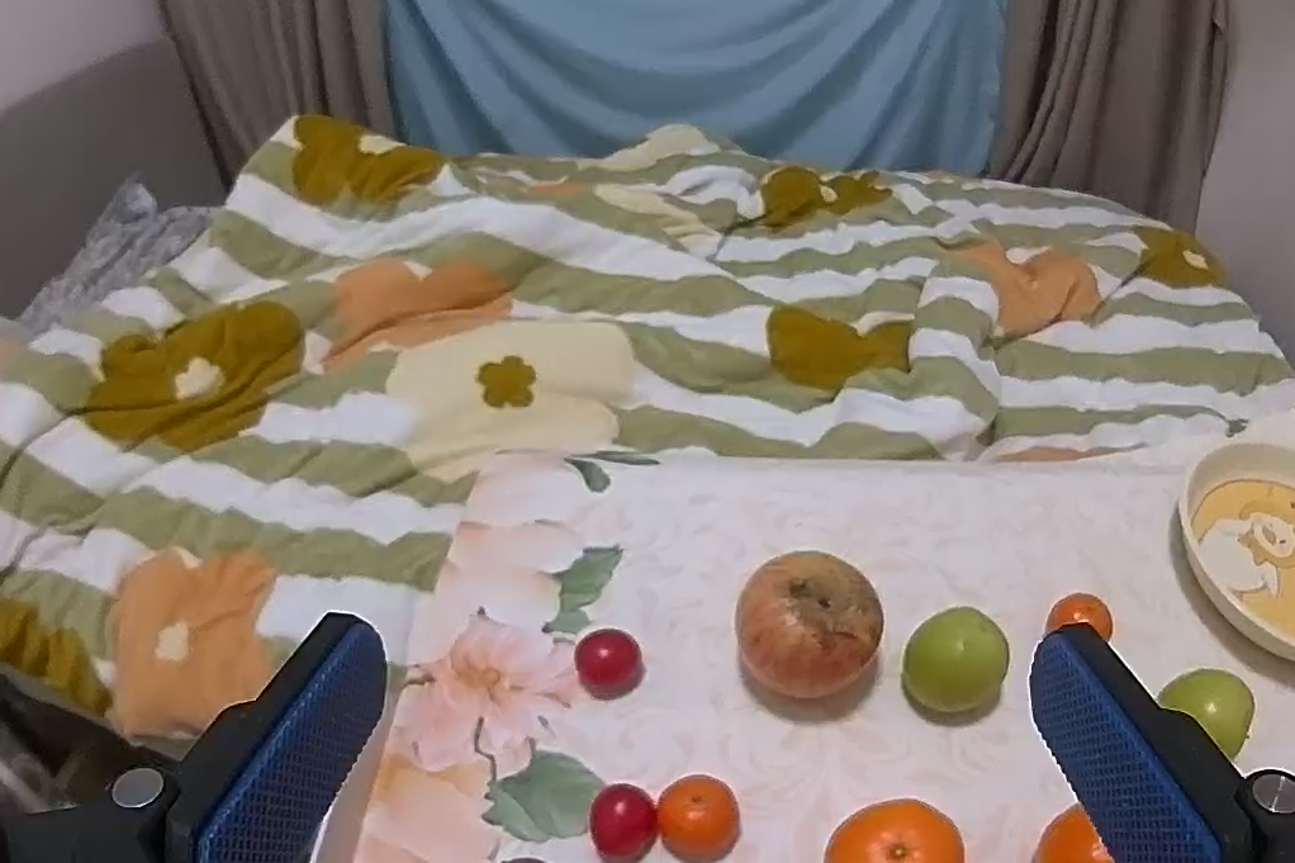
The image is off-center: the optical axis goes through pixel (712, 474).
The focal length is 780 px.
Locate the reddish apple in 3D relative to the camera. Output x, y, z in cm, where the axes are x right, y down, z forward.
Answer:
(4.4, 10.7, 33.6)
